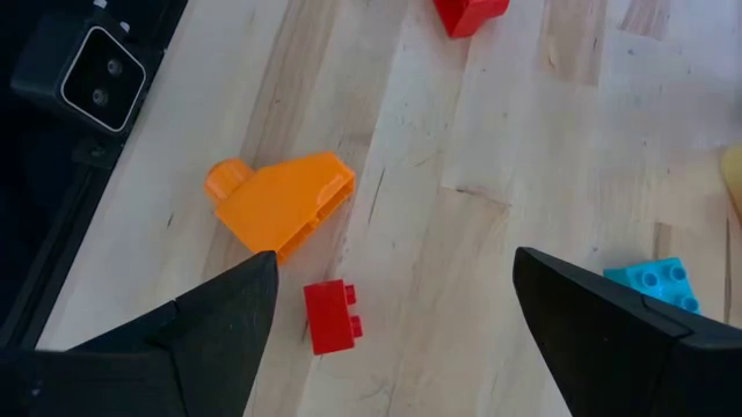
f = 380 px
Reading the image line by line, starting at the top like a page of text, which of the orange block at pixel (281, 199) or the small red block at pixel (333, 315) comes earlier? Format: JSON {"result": "the orange block"}
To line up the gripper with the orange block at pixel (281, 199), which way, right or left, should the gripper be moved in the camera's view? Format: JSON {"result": "left"}
